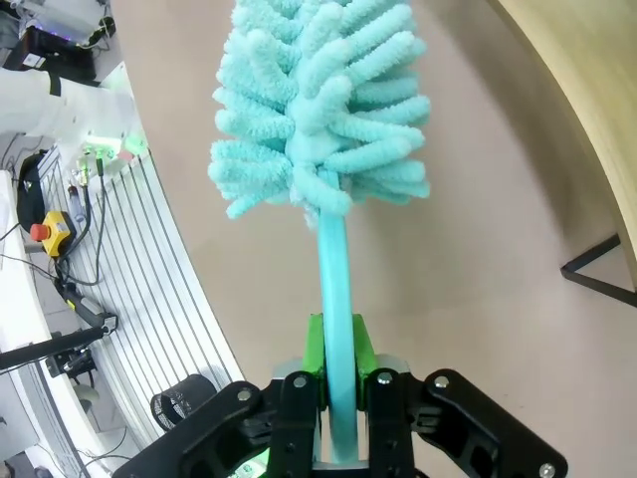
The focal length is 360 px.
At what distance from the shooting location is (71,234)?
67.4 centimetres

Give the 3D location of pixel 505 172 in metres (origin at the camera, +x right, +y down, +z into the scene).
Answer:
(0.181, -0.072, 0.311)

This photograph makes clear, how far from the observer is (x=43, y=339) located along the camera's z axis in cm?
62.4

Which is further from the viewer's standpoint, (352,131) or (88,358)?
(88,358)

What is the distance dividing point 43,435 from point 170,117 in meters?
0.91

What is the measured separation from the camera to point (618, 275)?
278 millimetres

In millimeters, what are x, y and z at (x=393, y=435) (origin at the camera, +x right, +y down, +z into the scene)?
(19, 47, 80)

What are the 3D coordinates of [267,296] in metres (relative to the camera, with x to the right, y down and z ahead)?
(-0.058, 0.055, 0.392)

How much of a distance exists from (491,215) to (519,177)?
0.05 metres

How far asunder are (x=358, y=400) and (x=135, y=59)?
551 mm

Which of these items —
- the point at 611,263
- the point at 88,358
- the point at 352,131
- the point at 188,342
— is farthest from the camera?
the point at 88,358

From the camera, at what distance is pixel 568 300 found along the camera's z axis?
11.72 inches

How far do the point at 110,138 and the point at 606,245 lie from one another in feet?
2.57

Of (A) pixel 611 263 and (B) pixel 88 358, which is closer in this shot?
(A) pixel 611 263

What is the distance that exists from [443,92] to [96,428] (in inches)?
35.39

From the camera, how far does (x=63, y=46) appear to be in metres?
1.39

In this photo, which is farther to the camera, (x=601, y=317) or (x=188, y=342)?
(x=188, y=342)

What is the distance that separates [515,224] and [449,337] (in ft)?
0.43

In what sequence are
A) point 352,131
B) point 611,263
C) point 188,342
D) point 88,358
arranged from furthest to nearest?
point 88,358 → point 188,342 → point 611,263 → point 352,131

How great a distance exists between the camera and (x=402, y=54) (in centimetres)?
10.2

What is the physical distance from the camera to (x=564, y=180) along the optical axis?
29.1 cm

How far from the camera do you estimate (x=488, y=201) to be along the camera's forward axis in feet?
1.05

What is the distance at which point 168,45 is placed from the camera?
1.375 ft
